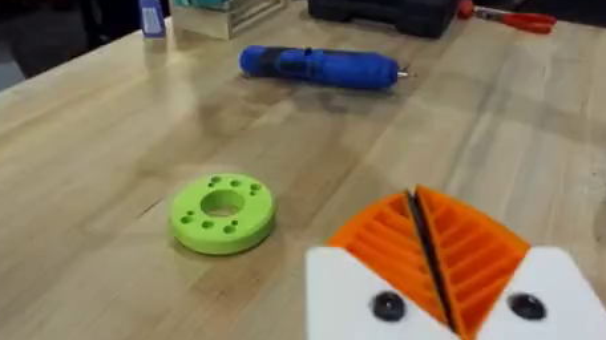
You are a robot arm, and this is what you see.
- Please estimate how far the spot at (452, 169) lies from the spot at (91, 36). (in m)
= 2.762
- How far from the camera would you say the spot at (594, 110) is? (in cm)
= 61.3
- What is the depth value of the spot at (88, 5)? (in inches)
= 106.9
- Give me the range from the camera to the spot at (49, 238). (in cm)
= 40.3
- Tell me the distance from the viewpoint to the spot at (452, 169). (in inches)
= 19.7
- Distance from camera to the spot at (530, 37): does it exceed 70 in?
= no
